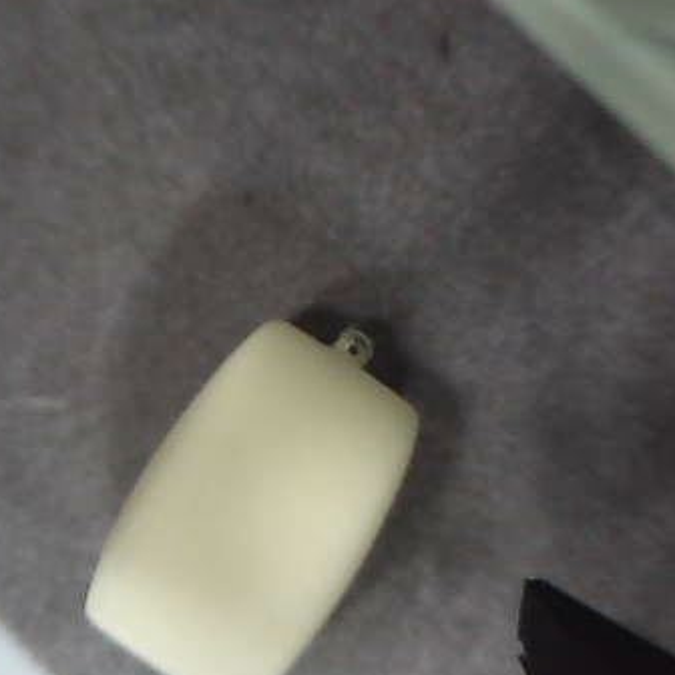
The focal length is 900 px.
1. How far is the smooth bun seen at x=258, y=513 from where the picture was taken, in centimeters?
around 14.4 cm
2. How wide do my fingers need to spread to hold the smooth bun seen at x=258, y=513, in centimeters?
around 3.9 cm
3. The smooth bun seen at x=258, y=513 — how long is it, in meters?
around 0.069 m
